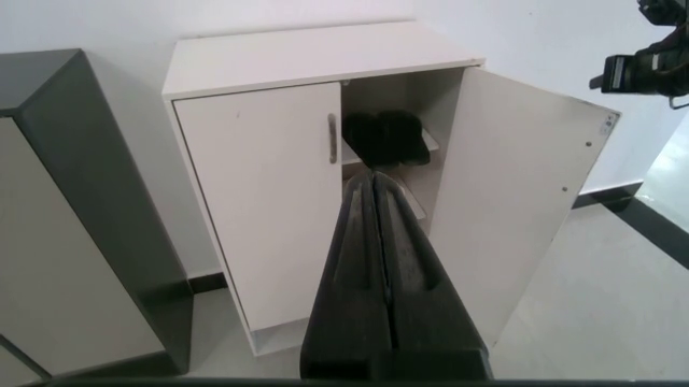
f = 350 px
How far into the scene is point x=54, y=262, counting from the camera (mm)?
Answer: The depth is 561 mm.
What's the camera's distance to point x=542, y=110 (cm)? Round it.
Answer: Roughly 48 cm.
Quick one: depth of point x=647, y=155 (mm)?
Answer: About 1226 mm.
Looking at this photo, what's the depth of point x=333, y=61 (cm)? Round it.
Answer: Around 52 cm.
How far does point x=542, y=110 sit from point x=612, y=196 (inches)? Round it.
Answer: About 44 in.
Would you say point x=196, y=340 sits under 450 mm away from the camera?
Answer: no
